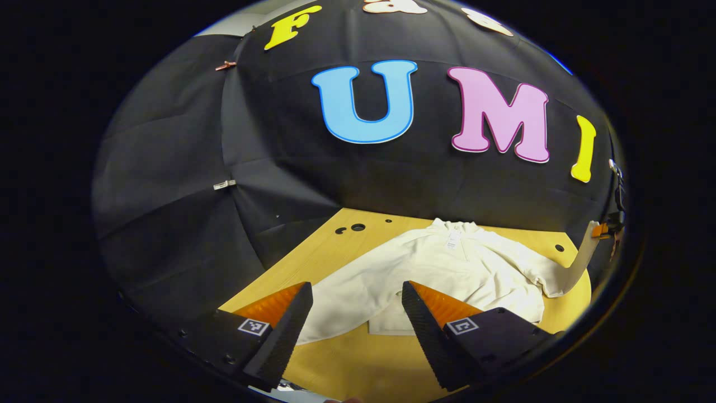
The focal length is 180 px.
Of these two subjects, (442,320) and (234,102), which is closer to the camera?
(442,320)

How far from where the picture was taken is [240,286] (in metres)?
0.649

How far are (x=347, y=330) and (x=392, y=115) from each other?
0.613 meters

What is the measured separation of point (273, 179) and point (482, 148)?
0.781m

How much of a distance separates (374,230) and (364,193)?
0.165 m

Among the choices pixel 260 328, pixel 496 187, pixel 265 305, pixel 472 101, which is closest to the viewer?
pixel 260 328

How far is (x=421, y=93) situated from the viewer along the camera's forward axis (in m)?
0.382

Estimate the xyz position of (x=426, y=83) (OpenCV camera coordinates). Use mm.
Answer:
(190, -390, 356)

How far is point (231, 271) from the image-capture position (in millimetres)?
623

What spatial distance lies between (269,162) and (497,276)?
92.7 cm

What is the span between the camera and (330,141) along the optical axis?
578mm

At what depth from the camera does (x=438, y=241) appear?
0.526 metres

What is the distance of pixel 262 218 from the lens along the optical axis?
0.719 meters

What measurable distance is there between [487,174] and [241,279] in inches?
43.38

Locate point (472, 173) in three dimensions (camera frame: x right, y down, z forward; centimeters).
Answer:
(35.7, -11.7, 46.5)

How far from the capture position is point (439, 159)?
19.09 inches

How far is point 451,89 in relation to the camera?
1.106 ft

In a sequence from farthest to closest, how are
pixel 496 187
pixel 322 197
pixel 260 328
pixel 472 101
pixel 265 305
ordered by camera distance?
pixel 322 197, pixel 496 187, pixel 472 101, pixel 265 305, pixel 260 328

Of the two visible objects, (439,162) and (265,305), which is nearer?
(265,305)

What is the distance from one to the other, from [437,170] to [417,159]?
77 millimetres

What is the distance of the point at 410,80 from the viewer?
14.55 inches

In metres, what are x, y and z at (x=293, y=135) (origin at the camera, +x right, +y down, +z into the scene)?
(-0.249, -0.313, 0.610)

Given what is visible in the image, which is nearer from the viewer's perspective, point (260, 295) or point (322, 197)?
point (260, 295)
